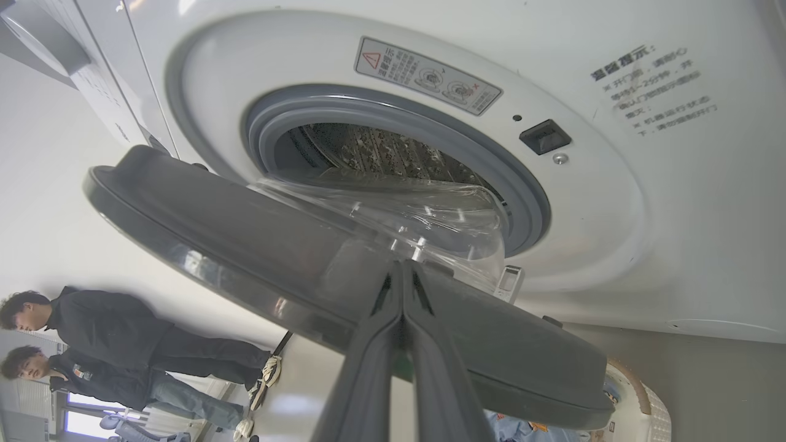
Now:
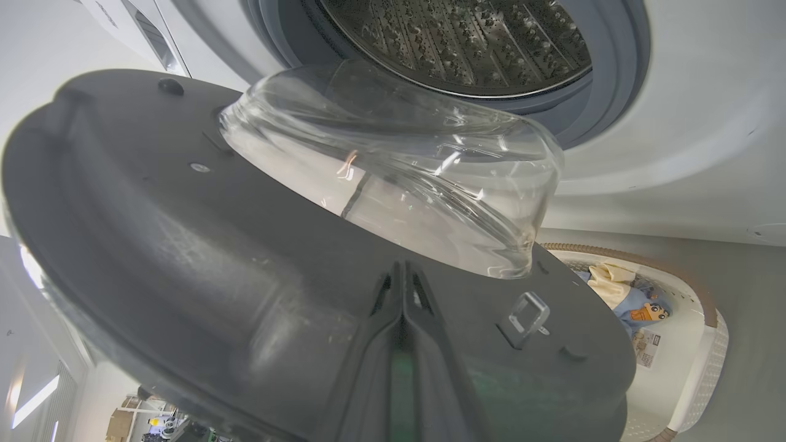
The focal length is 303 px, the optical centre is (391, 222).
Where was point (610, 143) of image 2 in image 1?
[541, 254]
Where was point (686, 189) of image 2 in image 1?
[606, 291]
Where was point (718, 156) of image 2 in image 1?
[619, 270]
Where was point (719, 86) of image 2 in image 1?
[601, 228]
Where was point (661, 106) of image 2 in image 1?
[567, 235]
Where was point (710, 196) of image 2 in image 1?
[625, 297]
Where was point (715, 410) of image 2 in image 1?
out of view
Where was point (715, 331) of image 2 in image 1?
[651, 418]
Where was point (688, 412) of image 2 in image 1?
out of view
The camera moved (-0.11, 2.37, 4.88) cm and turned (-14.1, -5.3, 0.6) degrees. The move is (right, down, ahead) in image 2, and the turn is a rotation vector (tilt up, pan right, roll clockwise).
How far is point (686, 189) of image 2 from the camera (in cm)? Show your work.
Match in image 1: (606, 291)
Lens distortion: too large to triangulate
Depth ≈ 26.2 cm
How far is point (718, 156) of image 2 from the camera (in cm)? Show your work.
Match in image 1: (619, 270)
Lens distortion: too large to triangulate
Depth ≈ 20.2 cm
